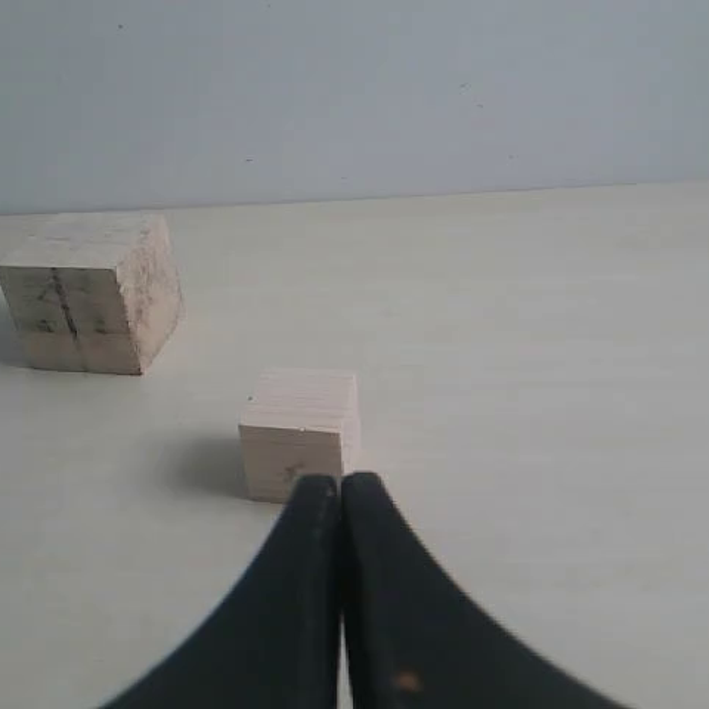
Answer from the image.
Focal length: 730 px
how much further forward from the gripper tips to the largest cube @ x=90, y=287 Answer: 316 millimeters
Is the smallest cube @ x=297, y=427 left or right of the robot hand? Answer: Left
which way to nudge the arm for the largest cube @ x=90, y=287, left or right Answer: Left
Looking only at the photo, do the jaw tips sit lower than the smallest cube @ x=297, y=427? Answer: Yes
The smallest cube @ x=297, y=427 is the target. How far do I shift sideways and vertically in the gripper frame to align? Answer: 13 millimeters left / 89 millimeters down
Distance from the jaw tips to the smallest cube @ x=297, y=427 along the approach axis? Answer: 201 millimeters
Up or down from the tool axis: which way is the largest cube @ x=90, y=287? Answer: Down
